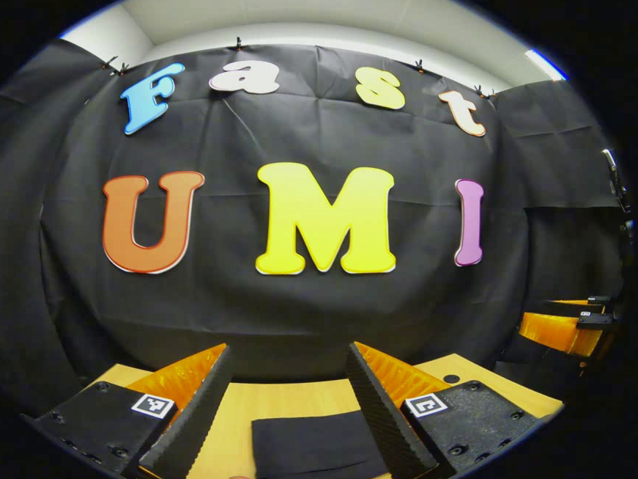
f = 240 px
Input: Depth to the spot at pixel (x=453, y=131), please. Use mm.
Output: Roughly 682mm.
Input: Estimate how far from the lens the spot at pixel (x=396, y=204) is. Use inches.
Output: Roughly 23.7in.
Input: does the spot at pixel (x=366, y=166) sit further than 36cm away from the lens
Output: Yes.
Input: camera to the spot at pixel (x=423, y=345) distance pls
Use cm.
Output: Roughly 60.4cm.
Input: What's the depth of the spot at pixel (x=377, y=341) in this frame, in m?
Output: Roughly 0.563m.
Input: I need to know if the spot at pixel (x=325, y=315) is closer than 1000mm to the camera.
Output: Yes.
